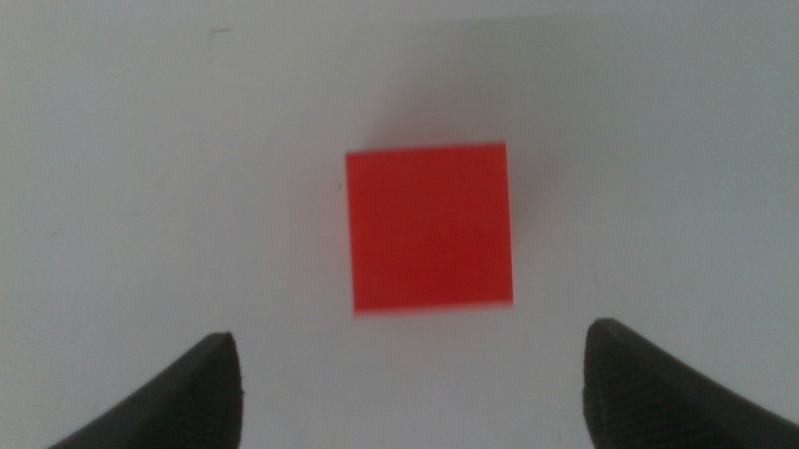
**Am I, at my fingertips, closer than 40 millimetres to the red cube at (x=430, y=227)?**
no

